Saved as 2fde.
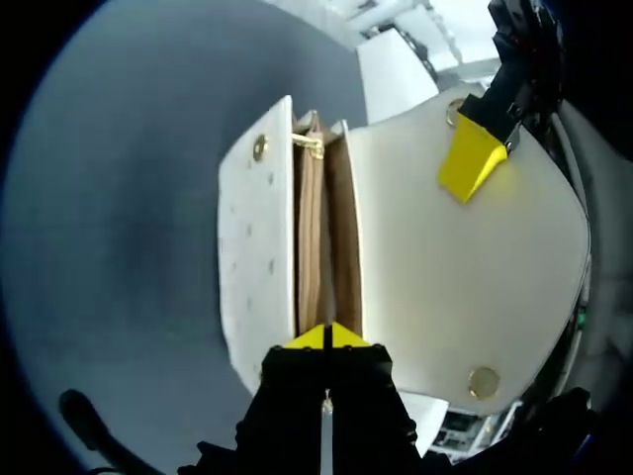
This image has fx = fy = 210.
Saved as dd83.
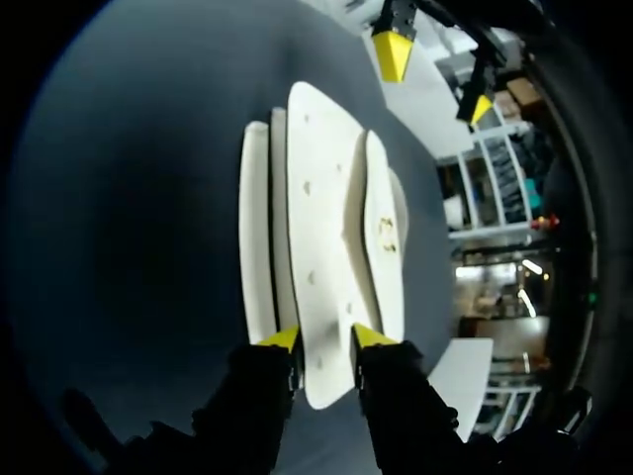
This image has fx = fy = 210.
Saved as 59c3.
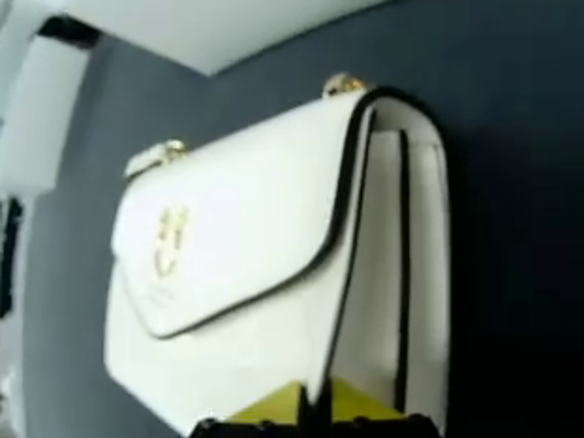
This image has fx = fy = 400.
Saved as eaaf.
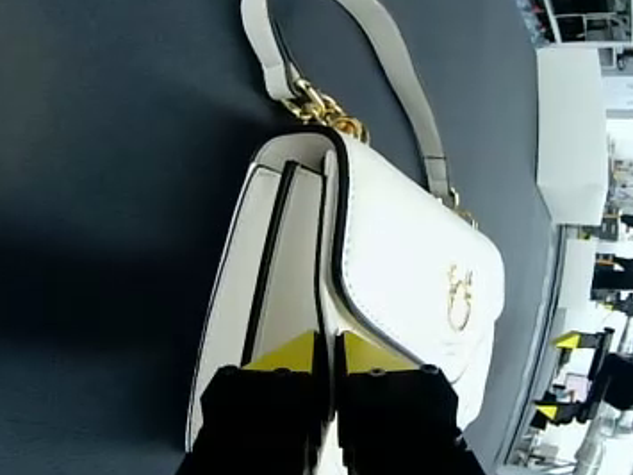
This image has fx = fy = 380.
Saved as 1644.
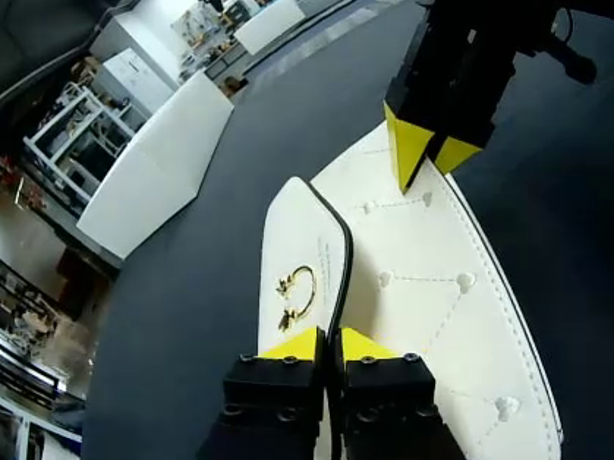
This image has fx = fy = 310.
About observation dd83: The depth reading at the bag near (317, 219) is 111 millimeters.
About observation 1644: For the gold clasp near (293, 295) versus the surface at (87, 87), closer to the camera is the gold clasp near (293, 295).
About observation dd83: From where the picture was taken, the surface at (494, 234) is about 1801 millimeters away.
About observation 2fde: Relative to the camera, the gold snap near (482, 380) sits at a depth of 74 millimeters.
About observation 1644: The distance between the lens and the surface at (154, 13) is 4227 millimeters.
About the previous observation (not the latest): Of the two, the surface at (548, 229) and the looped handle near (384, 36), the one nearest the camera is the looped handle near (384, 36).
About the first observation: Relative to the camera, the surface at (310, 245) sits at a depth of 111 millimeters.
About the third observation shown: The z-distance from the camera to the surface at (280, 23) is 240 millimeters.
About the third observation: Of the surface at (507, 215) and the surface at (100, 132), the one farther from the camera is the surface at (100, 132).
